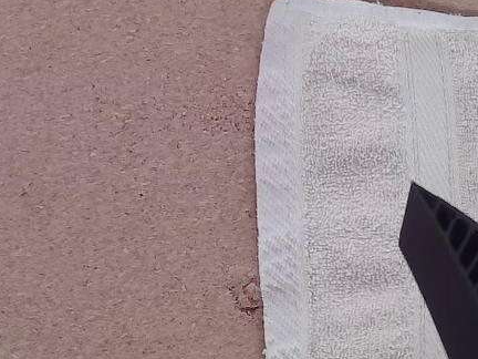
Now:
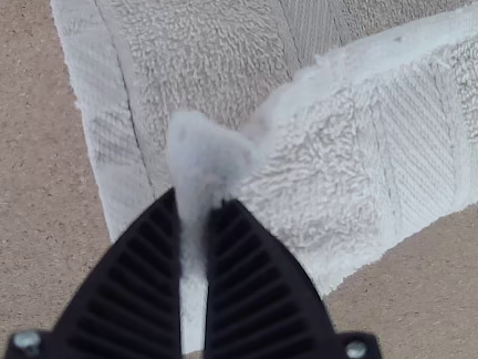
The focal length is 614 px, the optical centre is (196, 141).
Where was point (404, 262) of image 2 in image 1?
out of view
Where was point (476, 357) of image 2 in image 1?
out of view
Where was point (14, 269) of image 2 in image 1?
out of view
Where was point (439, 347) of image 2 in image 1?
out of view
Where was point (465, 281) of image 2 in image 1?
out of view
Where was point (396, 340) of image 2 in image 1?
out of view
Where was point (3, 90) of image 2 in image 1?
out of view
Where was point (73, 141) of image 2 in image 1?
out of view
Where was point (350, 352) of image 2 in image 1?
on the gripper
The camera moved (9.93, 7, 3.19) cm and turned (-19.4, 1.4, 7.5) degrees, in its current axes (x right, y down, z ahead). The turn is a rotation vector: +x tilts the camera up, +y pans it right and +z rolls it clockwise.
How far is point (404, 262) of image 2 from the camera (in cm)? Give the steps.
In image 1: out of view, so can't triangulate
Estimated depth ≈ 23.8 cm
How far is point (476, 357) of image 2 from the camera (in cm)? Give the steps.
In image 1: out of view, so can't triangulate
Estimated depth ≈ 25.0 cm
